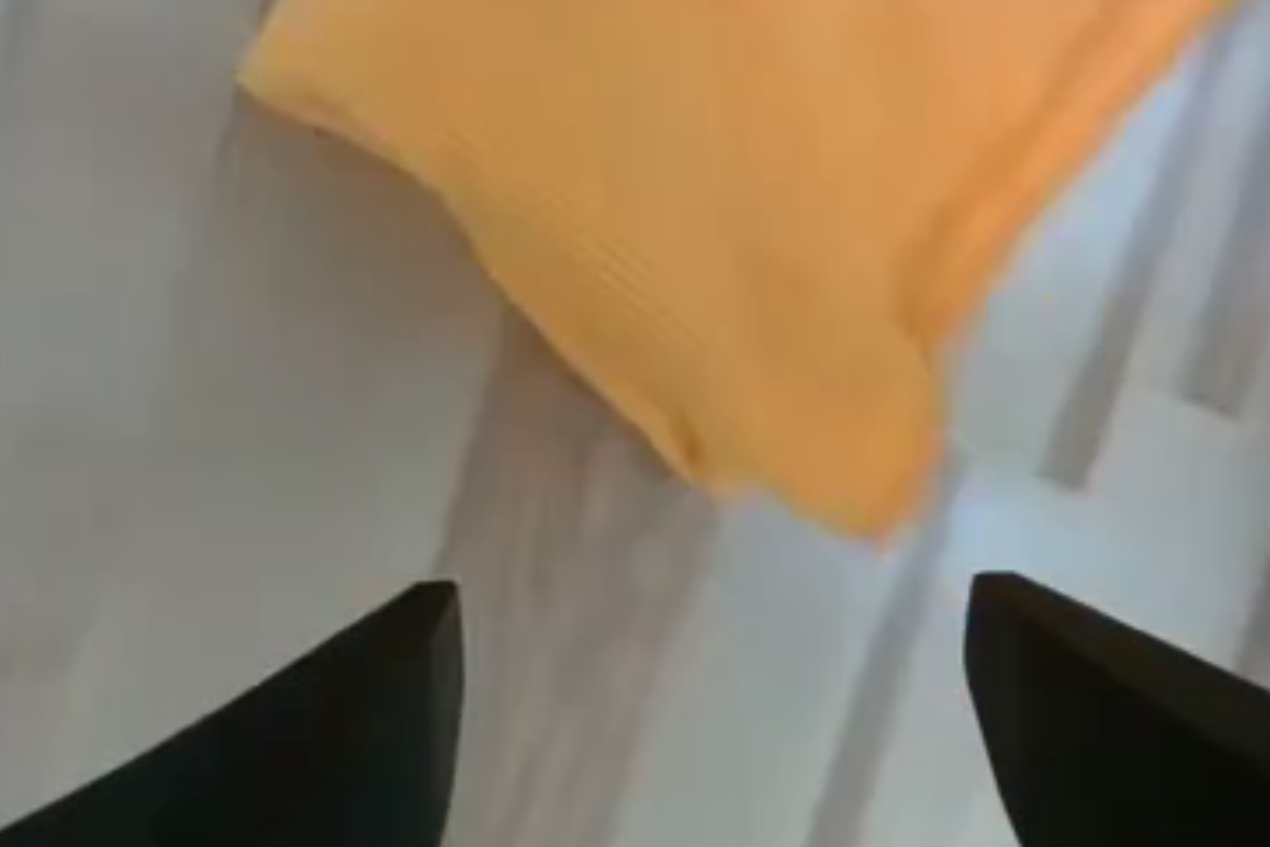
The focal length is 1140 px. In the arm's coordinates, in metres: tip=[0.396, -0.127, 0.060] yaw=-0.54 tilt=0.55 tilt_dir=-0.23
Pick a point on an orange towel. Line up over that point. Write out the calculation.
Orange towel: at (746, 36)
Going straight down, the gripper lands at: (462, 497)
Error right in the image ≈ 0.039 m
Error up in the image ≈ 0.064 m
Image right, in the arm's axes = (cos(yaw), sin(yaw)) = (cos(-0.54), sin(-0.54)) = (0.858, -0.514)
Image up, in the arm's axes = (-sin(yaw), cos(yaw)) = (0.514, 0.858)
Move = error right × image right + error up × image up = 0.039 × (0.858, -0.514) + 0.064 × (0.514, 0.858) = (0.066, 0.035) m
Target = tip + move = (0.396, -0.127) + (0.066, 0.035) = (0.462, -0.092) m
Distance to move = √(0.066² + 0.035²) = 0.075 m
Lined up to begin with (within 0.02 m)? 0.075 ≥ 0.02, so no
